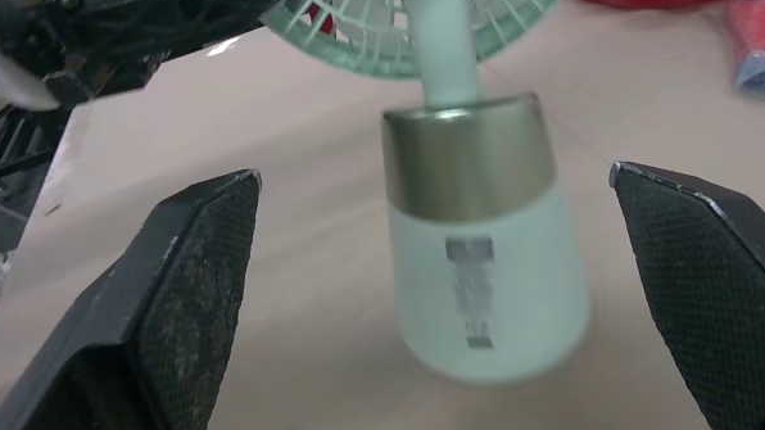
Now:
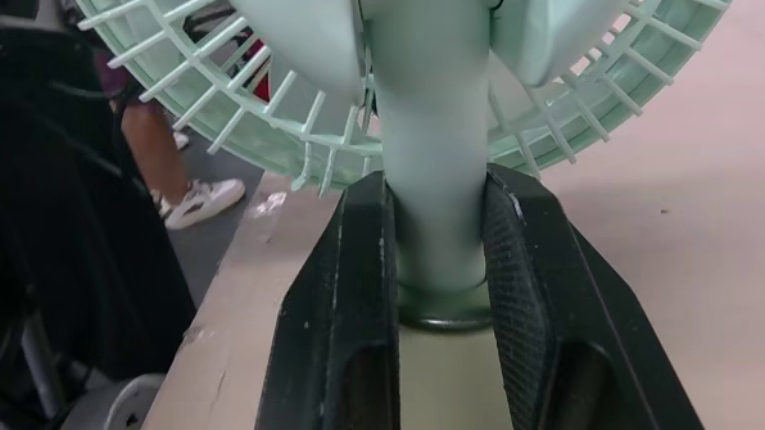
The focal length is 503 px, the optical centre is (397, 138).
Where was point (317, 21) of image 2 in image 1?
moved
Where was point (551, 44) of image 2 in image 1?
moved
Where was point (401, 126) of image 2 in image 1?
moved
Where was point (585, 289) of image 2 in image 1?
on the gripper
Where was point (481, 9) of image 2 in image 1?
moved
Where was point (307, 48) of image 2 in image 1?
moved
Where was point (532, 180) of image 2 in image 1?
on the gripper
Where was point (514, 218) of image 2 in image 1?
on the gripper
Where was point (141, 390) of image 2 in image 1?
out of view
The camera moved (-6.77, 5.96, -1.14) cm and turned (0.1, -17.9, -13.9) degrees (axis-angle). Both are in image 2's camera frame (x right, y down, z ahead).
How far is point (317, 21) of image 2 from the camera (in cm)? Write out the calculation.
In image 1: it moved, so can't triangulate
Estimated depth ≈ 5.9 cm
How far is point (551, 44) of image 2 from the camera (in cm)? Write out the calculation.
In image 1: it moved, so can't triangulate
Estimated depth ≈ 6.1 cm
